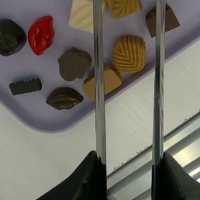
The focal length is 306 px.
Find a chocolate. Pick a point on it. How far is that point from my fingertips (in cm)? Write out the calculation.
Where the fingertips would meet: pixel (129, 160), depth ≈ 14.9 cm
Chocolate: pixel (129, 51), depth ≈ 23.7 cm
Forward = object depth - fingertip depth = 23.7 - 14.9 = 8.8 cm
Right of the fingertips ≈ -0.2 cm
Down from the fingertips ≈ -7.4 cm
Total distance = sqrt(forward^2 + right^2 + down^2) = sqrt(8.8^2 + (-0.2)^2 + (-7.4)^2) = 11.5 cm
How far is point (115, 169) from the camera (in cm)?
32.6
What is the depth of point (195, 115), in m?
0.292
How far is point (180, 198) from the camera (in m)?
0.090
